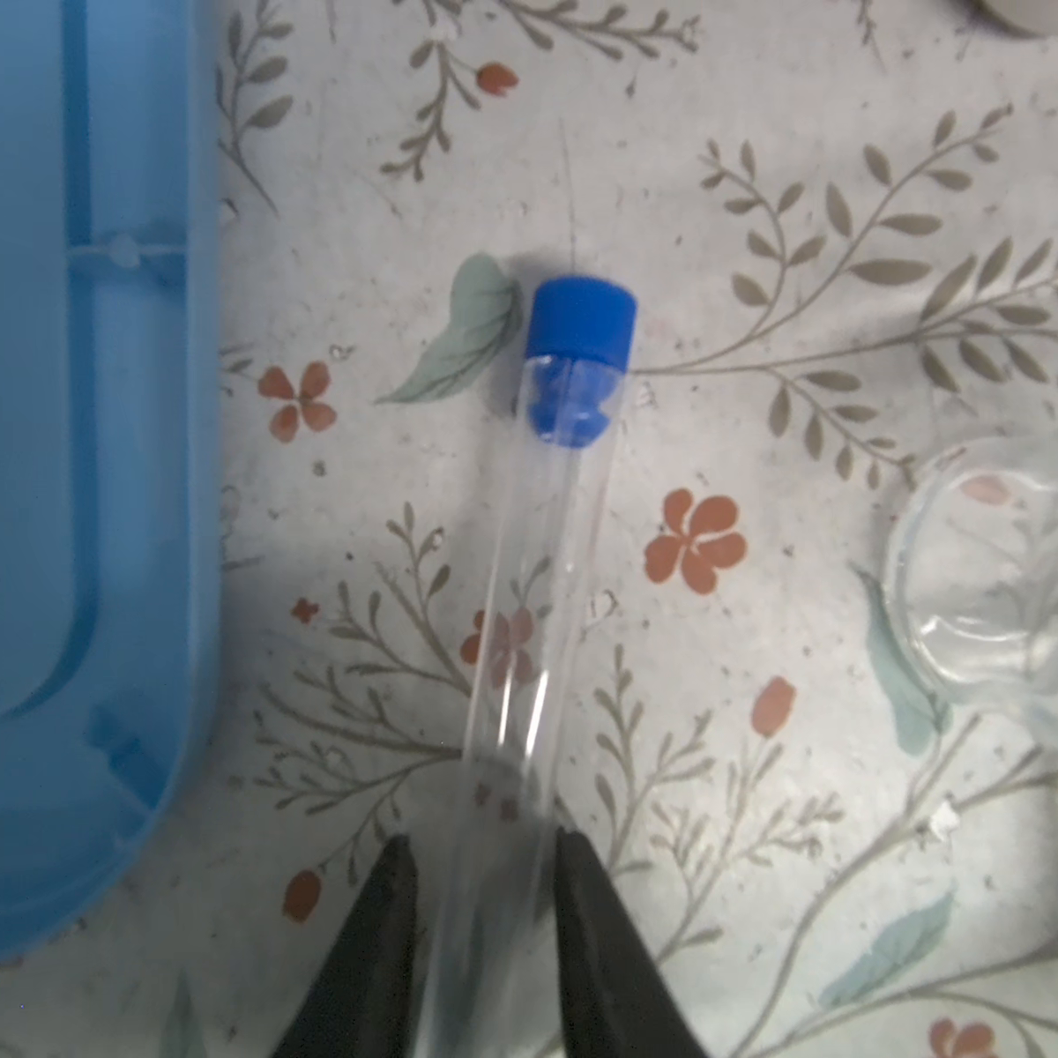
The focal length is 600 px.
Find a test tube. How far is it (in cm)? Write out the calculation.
Position in the image: (493, 890)
Opposite edges: (476, 663), (567, 677)
Apparent size = √((567 - 476)² + (677 - 663)²) = 92 px
Real size ≈ 1.5 cm
Distance from the camera = focal length × real size / apparent size = 600 × 1.5 / 92 = 9.8 cm
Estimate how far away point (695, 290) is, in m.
0.098
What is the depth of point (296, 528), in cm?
9.6
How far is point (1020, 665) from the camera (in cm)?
10.1
